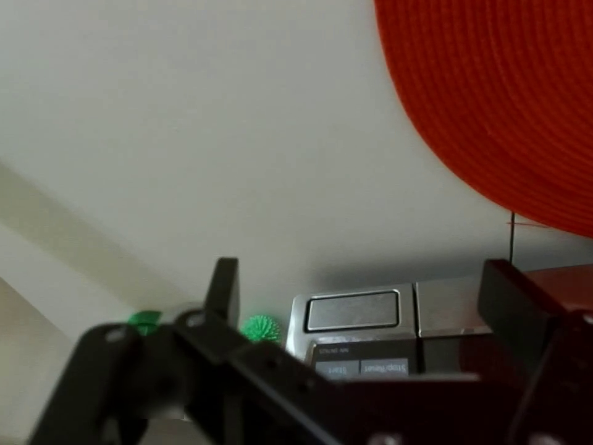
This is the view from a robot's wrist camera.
the spot at [459, 325] range from camera (centimetres): 27.6
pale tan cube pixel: Not in this picture.
pixel of the wide button: [353, 311]
